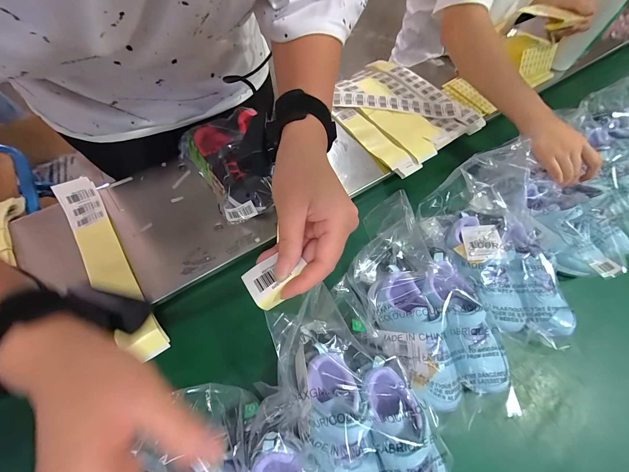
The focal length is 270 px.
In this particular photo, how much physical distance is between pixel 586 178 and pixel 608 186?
0.04m

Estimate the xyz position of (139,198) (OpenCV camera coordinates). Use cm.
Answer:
(-30.3, -6.6, 47.6)

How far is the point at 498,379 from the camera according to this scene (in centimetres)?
34.5

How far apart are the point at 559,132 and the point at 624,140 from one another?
22.5cm

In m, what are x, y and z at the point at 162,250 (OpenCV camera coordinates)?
(-0.259, 0.025, 0.469)

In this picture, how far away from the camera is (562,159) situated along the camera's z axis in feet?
1.57

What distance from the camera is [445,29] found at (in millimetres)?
556

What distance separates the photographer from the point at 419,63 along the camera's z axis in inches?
29.99

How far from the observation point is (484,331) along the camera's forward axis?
0.37 metres

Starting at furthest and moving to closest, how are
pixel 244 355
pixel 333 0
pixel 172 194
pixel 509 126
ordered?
pixel 509 126 → pixel 172 194 → pixel 244 355 → pixel 333 0

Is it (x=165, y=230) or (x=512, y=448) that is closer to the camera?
(x=512, y=448)

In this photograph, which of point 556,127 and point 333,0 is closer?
point 333,0

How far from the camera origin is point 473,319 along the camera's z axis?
348mm

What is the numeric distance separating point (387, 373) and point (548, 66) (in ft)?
2.86

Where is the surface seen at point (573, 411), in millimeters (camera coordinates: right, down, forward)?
(351, 238, 373)

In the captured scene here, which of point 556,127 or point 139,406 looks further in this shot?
point 556,127

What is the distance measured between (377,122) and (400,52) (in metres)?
0.37

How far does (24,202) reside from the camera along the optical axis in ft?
1.63

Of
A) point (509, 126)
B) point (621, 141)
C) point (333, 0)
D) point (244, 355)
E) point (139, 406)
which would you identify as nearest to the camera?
point (139, 406)

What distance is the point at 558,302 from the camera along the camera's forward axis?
38.1 centimetres

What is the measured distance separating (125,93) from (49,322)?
329mm

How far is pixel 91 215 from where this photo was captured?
1.432ft

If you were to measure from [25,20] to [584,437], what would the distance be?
2.322ft
